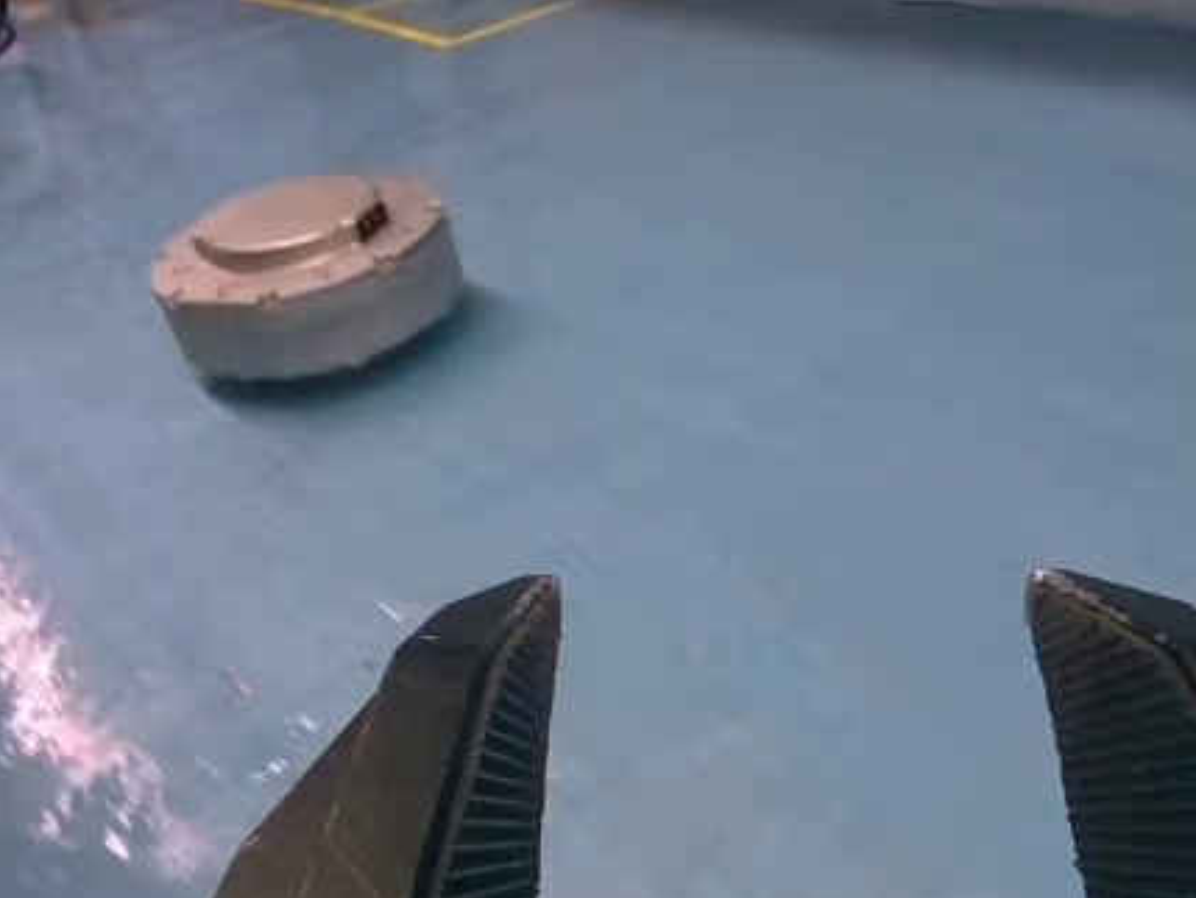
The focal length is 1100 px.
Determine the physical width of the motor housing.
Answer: Roughly 10.2 cm
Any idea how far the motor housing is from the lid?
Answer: Roughly 3.1 cm
